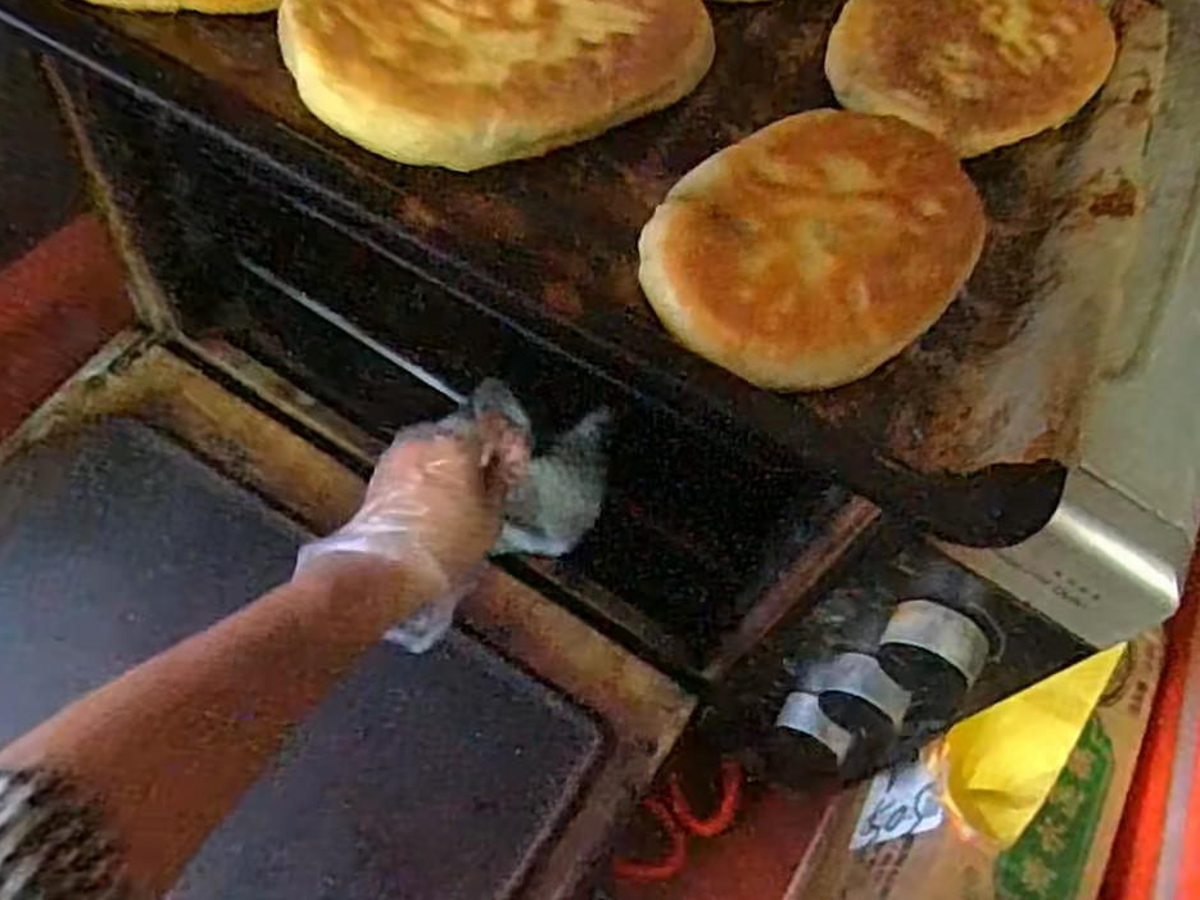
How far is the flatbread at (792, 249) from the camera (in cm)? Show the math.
Edge pixels: (638, 245), (984, 245)
Actual span: about 11.2 cm
Span in the image = 984 - 638 = 346 px
Focal length: about 930 px
Distance from the camera = focal length * actual span / span in the image = 930 * 11.2 / 346 = 30.1 cm
